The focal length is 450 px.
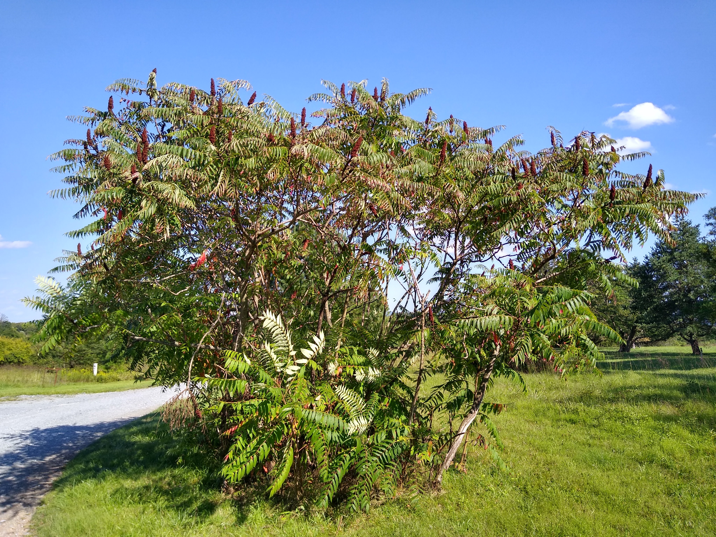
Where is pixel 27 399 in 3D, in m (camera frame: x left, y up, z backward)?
(12.38, -4.92, -16.88)

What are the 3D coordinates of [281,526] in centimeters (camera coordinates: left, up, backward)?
(93, -312, -546)

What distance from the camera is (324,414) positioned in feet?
15.5

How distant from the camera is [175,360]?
5.88 metres

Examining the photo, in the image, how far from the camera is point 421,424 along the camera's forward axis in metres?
6.23

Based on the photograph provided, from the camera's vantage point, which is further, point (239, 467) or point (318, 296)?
point (318, 296)

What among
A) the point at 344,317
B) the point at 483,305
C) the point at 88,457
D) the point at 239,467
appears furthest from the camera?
the point at 88,457

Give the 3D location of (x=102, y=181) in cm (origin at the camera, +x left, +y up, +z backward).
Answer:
(314, 107, -554)

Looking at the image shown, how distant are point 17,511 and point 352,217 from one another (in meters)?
6.54

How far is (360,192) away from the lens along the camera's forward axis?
5.57m

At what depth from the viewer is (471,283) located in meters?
6.16

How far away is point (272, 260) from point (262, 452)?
8.20ft

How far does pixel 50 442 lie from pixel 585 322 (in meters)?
11.7

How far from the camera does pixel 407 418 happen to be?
19.9 feet

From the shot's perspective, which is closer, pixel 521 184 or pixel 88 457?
pixel 521 184

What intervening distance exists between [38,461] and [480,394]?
8760 mm

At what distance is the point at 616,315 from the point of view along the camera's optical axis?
2725 cm

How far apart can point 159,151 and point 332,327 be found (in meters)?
3.03

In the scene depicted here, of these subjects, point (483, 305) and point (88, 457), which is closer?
point (483, 305)

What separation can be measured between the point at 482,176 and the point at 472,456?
179 inches

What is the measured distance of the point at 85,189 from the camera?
6051mm

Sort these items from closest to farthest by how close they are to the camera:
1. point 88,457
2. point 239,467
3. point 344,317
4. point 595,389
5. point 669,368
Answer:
point 239,467 < point 344,317 < point 88,457 < point 595,389 < point 669,368

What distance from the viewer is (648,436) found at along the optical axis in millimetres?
8008
